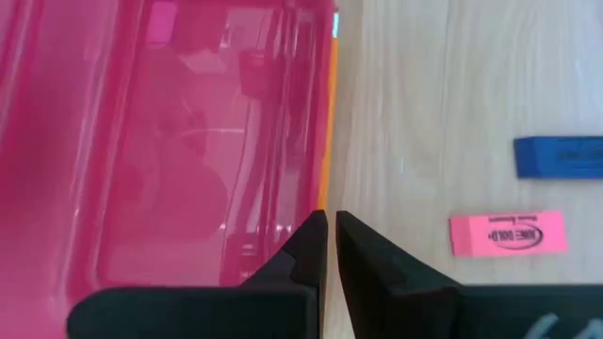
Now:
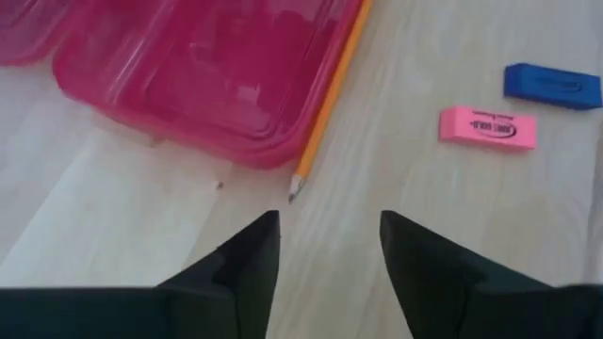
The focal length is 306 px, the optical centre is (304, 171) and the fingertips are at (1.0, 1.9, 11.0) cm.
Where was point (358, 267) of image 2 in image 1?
out of view
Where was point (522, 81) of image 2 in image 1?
[538, 162]
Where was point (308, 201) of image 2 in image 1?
out of view
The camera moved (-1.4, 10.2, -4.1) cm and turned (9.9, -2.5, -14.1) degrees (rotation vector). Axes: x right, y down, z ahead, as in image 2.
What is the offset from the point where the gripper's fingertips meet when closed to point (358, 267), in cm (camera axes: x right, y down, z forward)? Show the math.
Match in image 1: out of view, so can't triangulate
Estimated depth ≈ 15.3 cm
Right of the camera = (x − centre x) × depth / focal length = (358 − 304) × 15.3 / 306 = 2.7 cm
Down from the camera = (y − centre y) × depth / focal length = (267 − 171) × 15.3 / 306 = 4.8 cm
Offset = (right, down, depth) − fingertips = (2.7, 4.8, 15.3) − (1.0, 1.9, 11.0) = (1.7, 2.9, 4.3) cm
Between the fingers? no
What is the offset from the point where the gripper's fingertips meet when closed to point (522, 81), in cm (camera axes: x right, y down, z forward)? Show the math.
Match in image 1: (538, 162)
Lens distortion: small
With the camera's turn undone = (538, 162) rotated by (-9.9, 2.5, 14.1) degrees = (555, 278)
Shift in y = 278 − 81 = 197 px
Pixels from centre = 278 − 171 = 107 px
Depth = (focal length × move down − pixels from centre × move ahead) / shift = (306 × 10.2 − 107 × (-4.1)) / 197 = (3121.2 − (-438.7)) / 197 = 3559.9 / 197 = 18.1 cm
Right of the camera ≈ 13.1 cm
Down from the camera ≈ -5.4 cm
Offset = (right, down, depth) − fingertips = (13.1, -5.4, 18.1) − (1.0, 1.9, 11.0) = (12.1, -7.3, 7.1) cm
Between the fingers? no
